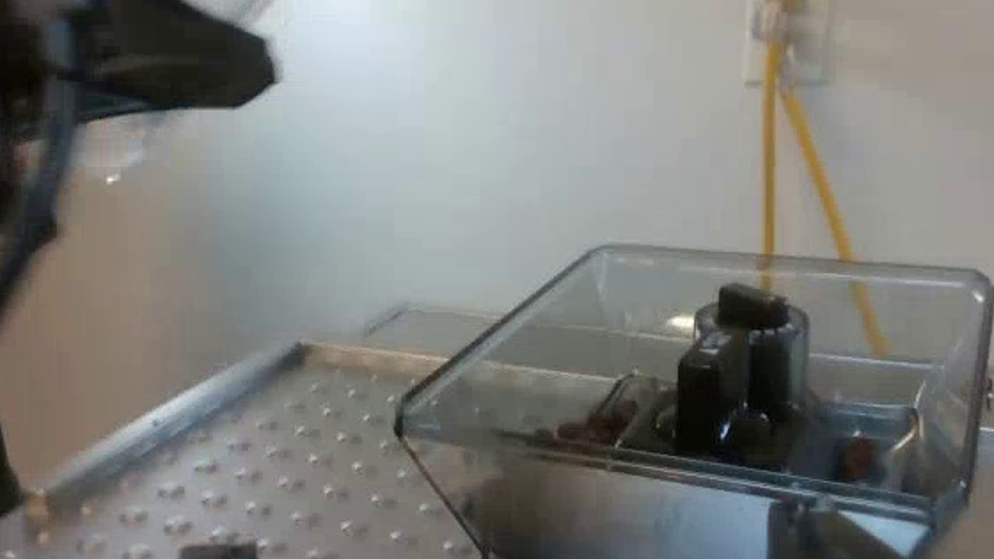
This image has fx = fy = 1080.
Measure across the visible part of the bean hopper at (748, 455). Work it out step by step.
Real span: about 13.2 cm
Edge pixels: (397, 430), (971, 471)
Span in the image = sqrt((971 - 397)^2 + (471 - 430)^2) = 575 px
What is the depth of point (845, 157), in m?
1.040
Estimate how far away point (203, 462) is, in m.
0.387
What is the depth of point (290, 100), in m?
1.245
